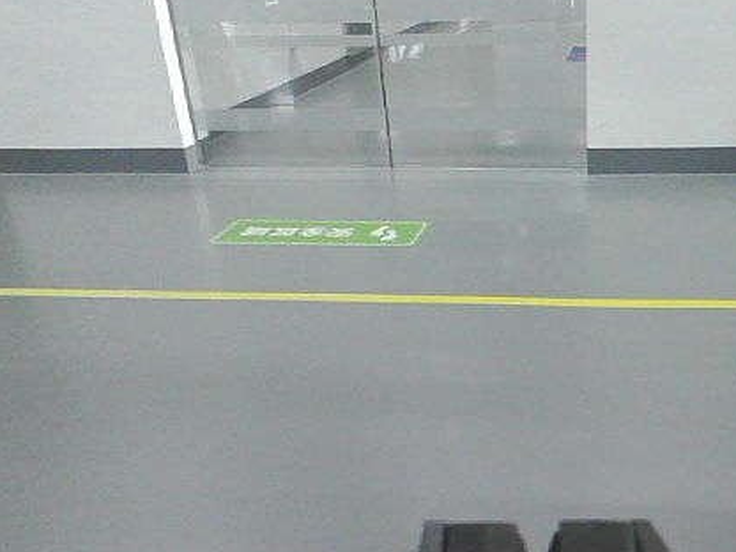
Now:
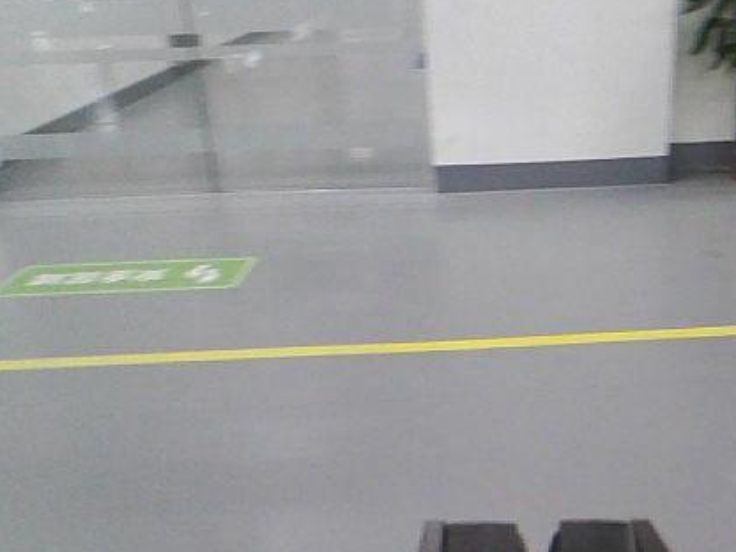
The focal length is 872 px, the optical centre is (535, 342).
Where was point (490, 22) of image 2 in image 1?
[648, 14]
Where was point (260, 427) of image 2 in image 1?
[427, 358]
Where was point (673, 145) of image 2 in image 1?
out of view
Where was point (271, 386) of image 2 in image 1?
[435, 327]
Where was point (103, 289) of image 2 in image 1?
[301, 241]
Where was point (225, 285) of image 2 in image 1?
[404, 243]
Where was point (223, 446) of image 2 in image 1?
[396, 370]
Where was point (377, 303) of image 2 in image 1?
[528, 265]
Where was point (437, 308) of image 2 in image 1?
[582, 272]
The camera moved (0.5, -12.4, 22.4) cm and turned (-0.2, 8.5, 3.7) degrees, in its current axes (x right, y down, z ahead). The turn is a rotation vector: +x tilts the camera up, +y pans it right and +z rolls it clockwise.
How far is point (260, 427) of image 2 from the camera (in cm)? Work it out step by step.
In image 1: (427, 358)
Lens distortion: small
With the camera's turn undone = (427, 358) rotated by (0.2, -8.5, -3.7) degrees = (294, 367)
Shift in y = 367 - 427 = -60 px
Pixels from centre = 367 - 342 = 25 px
Depth = (focal length * move down - pixels from centre * move ahead) / shift = (872 * (-12.4) - 25 * 22.4) / (-60) = (-10812.8 - 560) / (-60) = -11372.8 / (-60) = 189.5 cm
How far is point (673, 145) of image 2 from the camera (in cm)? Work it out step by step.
In image 1: out of view, so can't triangulate
Depth by eye ~ 365.9 cm
